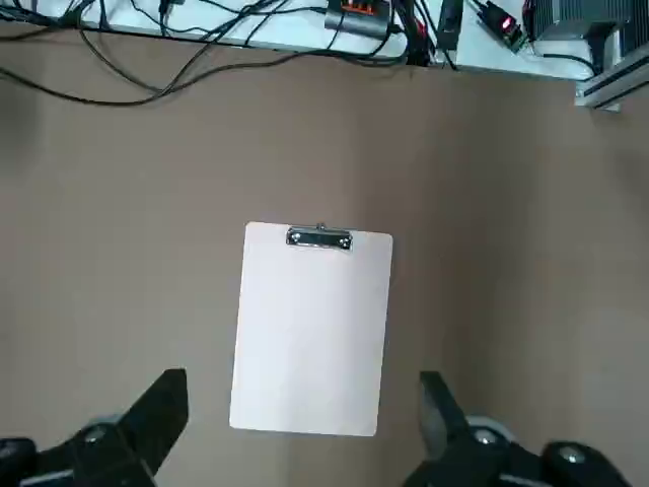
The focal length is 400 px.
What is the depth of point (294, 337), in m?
0.594
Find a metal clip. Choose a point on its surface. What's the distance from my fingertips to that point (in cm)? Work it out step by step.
Where the fingertips would meet: at (305, 376), depth: about 15.6 cm
Metal clip: at (322, 237), depth: about 59.0 cm
Ahead = object depth - fingertip depth = 59.0 - 15.6 = 43.4 cm
Right of the fingertips: about 0.3 cm
Down from the fingertips: about -6.7 cm
Straight-line distance = sqrt(ahead^2 + right^2 + down^2) = sqrt(43.4^2 + 0.3^2 + (-6.7)^2) = 43.9 cm
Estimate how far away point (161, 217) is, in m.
0.586
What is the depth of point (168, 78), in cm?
58.9
